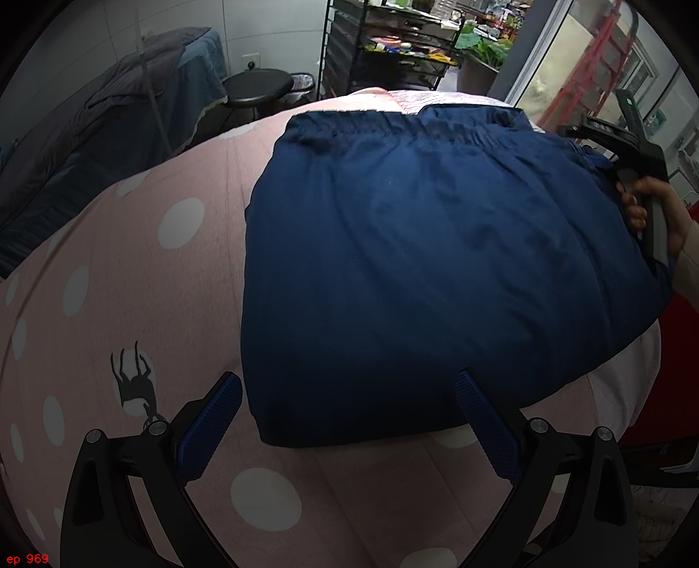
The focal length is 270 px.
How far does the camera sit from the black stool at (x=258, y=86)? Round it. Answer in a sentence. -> It's roughly 76 centimetres from the lens.
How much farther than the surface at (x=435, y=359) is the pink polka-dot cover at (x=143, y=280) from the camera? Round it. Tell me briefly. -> 10 centimetres.
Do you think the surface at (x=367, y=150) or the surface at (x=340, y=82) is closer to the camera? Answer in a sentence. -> The surface at (x=367, y=150) is nearer.
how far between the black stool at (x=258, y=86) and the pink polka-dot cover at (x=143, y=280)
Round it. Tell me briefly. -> Looks like 94 centimetres.
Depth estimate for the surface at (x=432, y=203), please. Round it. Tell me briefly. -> Looks like 20 centimetres.
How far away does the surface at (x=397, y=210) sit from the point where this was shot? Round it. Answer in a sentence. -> It's 20 centimetres away.
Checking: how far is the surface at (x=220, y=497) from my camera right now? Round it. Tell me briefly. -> Depth: 18 centimetres.
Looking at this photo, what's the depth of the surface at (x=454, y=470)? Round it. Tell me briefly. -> 20 centimetres.
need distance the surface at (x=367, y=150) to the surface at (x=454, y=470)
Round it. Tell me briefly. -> Estimated: 31 centimetres.
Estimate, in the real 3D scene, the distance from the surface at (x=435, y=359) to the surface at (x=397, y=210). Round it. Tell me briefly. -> About 11 centimetres, straight-line.
